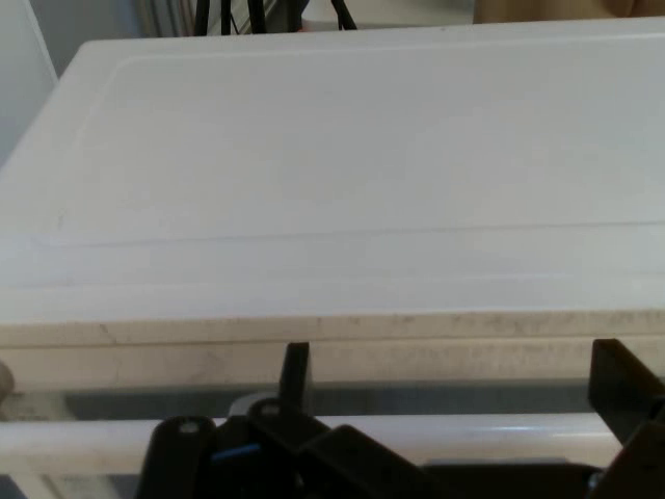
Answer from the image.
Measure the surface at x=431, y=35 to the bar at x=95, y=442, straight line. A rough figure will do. 37 cm
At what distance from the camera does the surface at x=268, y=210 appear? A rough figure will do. 35 cm
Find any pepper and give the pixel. The camera can't see the pepper from here.
